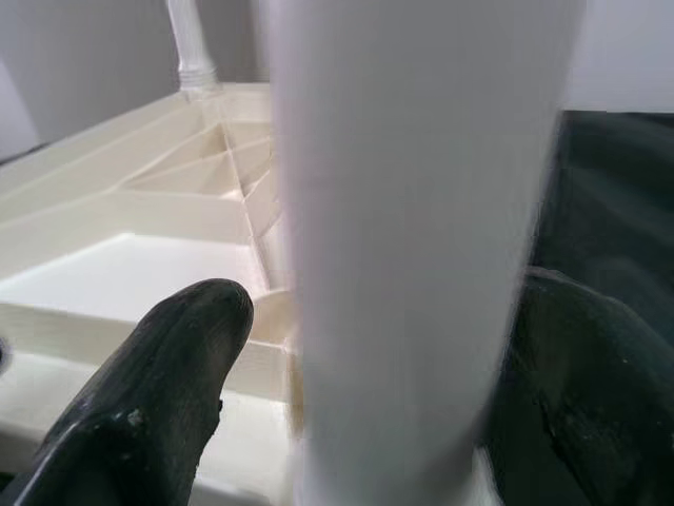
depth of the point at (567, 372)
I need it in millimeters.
Approximately 69 millimeters.
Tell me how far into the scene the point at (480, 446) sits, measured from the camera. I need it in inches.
Approximately 2.9 inches.
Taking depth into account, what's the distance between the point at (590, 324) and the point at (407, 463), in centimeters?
Approximately 3.8 centimeters.
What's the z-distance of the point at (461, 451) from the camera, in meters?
Approximately 0.070 meters.
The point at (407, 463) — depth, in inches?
Approximately 2.8 inches.
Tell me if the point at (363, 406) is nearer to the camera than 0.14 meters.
Yep.
